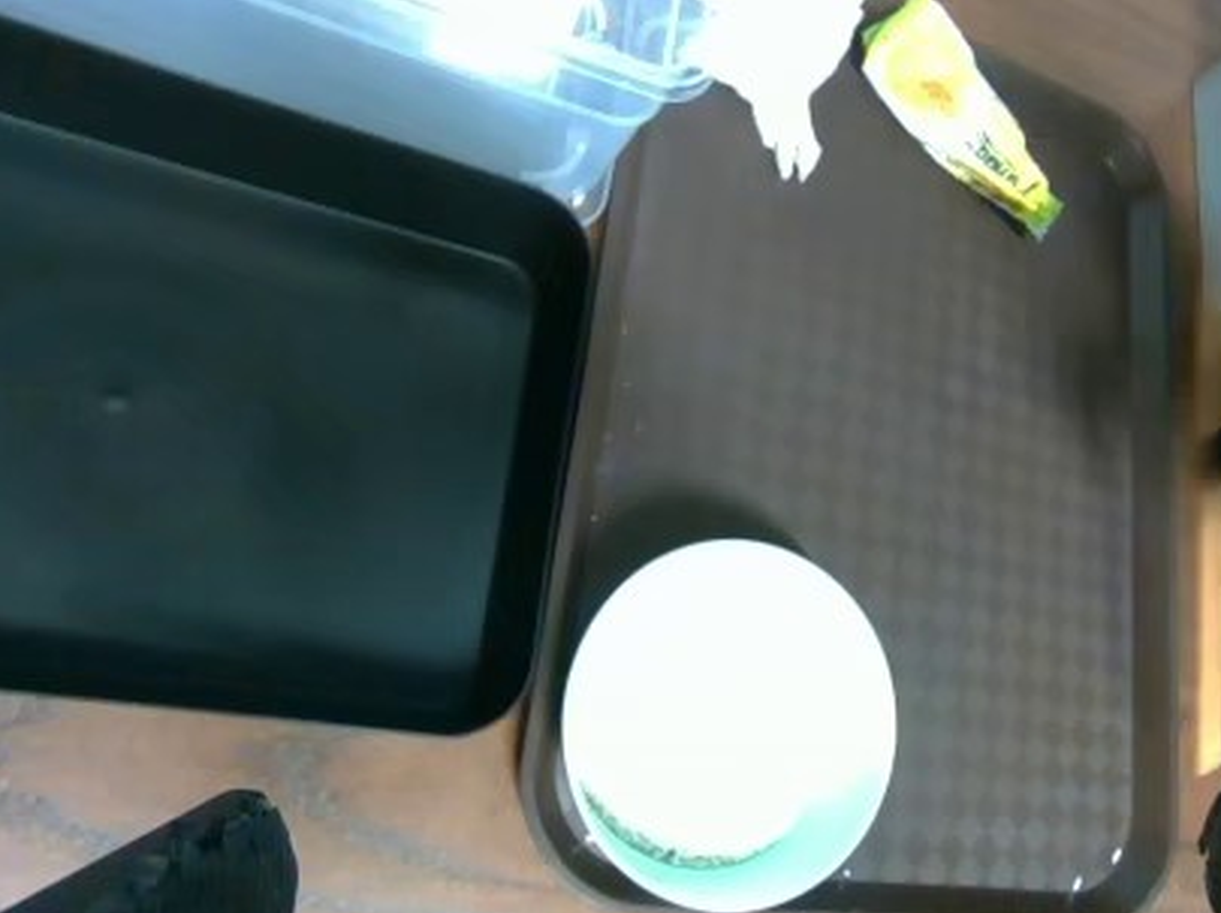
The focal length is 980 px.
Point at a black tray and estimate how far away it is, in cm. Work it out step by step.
Position in the image: (176, 326)
Endpoints: (124, 698), (185, 80)
Size in the image = √((185 - 124)² + (698 - 80)²) = 621 px
Actual size ≈ 18.9 cm
Distance from the camera = focal length × actual size / size in the image = 980 × 18.9 / 621 = 29.8 cm
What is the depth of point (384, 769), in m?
0.315
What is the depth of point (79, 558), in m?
0.291
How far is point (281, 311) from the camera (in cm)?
32.9
